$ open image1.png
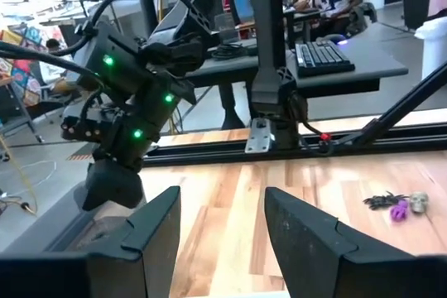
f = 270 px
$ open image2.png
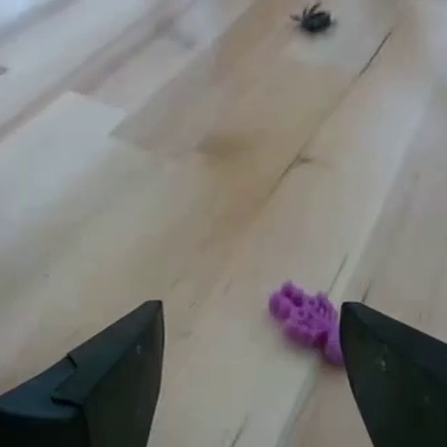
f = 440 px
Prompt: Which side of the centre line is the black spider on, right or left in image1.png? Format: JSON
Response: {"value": "right"}

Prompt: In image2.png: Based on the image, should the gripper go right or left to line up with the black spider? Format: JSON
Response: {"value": "right"}

